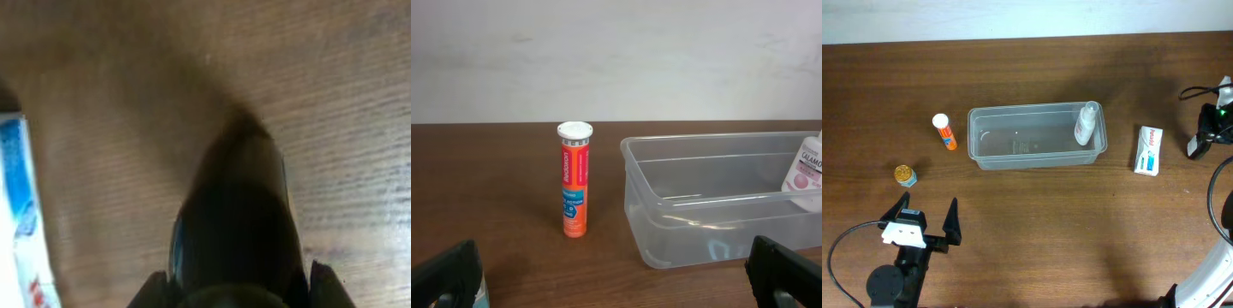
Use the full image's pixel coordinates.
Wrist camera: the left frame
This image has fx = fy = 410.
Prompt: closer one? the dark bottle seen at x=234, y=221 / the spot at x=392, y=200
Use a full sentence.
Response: Comparing the dark bottle seen at x=234, y=221 and the spot at x=392, y=200, the smaller distance from the camera belongs to the dark bottle seen at x=234, y=221.

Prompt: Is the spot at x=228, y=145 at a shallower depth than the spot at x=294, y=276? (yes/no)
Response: No.

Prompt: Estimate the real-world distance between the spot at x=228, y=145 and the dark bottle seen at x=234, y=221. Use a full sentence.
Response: Measured in 3D, the distance from the spot at x=228, y=145 to the dark bottle seen at x=234, y=221 is 6.7 centimeters.

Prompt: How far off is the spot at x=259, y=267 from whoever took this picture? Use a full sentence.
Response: The camera depth at the spot at x=259, y=267 is 8.5 centimeters.

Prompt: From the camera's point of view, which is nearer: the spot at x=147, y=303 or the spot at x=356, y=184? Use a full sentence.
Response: Of the spot at x=147, y=303 and the spot at x=356, y=184, the one in front from the camera's view is the spot at x=147, y=303.

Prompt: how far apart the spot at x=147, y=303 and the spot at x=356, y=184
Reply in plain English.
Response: Straight-line distance, the spot at x=147, y=303 to the spot at x=356, y=184: 11.0 centimeters.

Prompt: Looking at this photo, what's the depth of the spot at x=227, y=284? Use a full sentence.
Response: The distance from the camera to the spot at x=227, y=284 comes out to 8.0 centimeters.

